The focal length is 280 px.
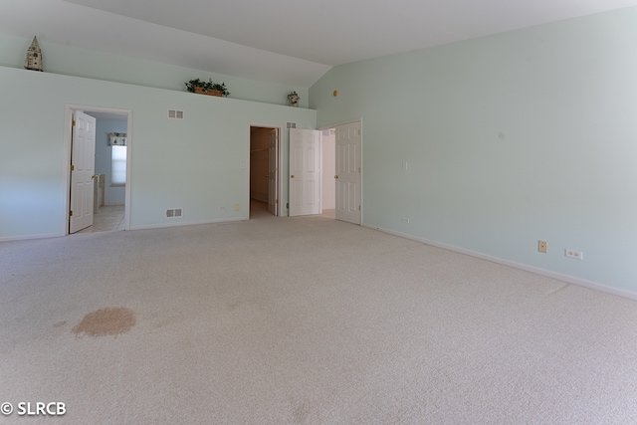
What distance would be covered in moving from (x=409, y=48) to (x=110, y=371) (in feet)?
16.2

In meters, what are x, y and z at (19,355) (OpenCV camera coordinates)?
(-1.60, 0.77, 1.50)

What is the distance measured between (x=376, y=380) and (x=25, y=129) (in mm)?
5647

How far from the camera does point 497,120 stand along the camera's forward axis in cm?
330

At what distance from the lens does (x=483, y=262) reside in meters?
3.36

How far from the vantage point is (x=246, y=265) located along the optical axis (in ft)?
10.2

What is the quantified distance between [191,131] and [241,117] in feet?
3.42

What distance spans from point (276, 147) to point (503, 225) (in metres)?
4.80

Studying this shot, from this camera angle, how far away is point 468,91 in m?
3.59

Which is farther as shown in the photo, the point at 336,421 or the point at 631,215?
the point at 631,215

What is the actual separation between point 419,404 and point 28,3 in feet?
20.3

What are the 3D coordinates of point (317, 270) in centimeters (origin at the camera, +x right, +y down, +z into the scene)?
(-2, 61, 298)

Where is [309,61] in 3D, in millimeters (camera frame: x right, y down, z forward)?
(-192, -3078, 5723)

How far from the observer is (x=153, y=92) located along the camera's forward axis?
4.93 metres

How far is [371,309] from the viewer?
212cm

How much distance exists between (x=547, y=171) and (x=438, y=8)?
211cm

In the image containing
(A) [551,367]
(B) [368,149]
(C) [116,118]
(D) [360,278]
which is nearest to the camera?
(A) [551,367]

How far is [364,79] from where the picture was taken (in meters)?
5.24

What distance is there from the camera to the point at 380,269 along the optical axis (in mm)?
3041

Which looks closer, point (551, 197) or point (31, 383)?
point (31, 383)

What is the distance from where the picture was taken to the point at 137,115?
4816 millimetres

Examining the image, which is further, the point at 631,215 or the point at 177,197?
the point at 177,197

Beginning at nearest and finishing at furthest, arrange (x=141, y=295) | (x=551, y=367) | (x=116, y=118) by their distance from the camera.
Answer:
1. (x=551, y=367)
2. (x=141, y=295)
3. (x=116, y=118)
